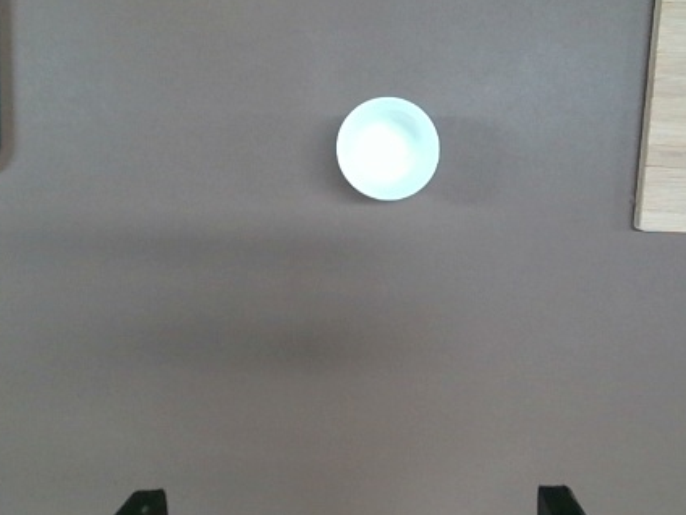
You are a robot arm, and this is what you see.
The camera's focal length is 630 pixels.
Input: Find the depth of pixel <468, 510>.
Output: 591 millimeters
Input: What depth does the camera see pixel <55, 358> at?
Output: 614 millimeters
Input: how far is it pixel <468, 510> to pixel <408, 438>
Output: 95 millimeters
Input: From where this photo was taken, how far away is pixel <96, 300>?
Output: 600 millimeters
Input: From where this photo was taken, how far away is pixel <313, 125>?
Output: 550 millimeters
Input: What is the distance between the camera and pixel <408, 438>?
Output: 586 millimeters
